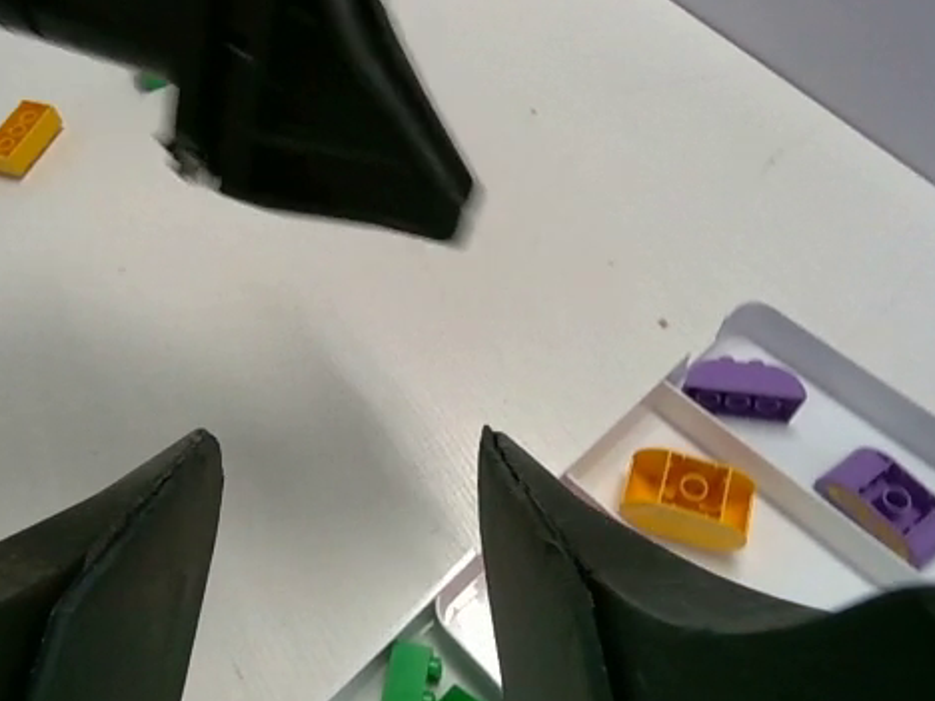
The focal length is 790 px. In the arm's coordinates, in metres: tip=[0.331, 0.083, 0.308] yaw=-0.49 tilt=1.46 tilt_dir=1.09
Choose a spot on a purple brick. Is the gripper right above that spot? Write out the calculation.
Purple brick: at (868, 486)
Where the gripper would land: (422, 695)
Offset right in the image: about 0.236 m
Offset up in the image: about 0.099 m
Image right, in the arm's axes = (cos(yaw), sin(yaw)) = (cos(-0.49), sin(-0.49)) = (0.882, -0.471)
Image up, in the arm's axes = (-sin(yaw), cos(yaw)) = (0.471, 0.882)
Move = offset right * image right + offset up * image up = 0.236 * (0.882, -0.471) + 0.099 * (0.471, 0.882) = (0.255, -0.024) m
Target = tip + move = (0.331, 0.083) + (0.255, -0.024) = (0.586, 0.059) m
Distance to move = sqrt(0.255^2 + (-0.024)^2) = 0.256 m
Lined up (within 0.02 m)? 0.256 >= 0.02, so no
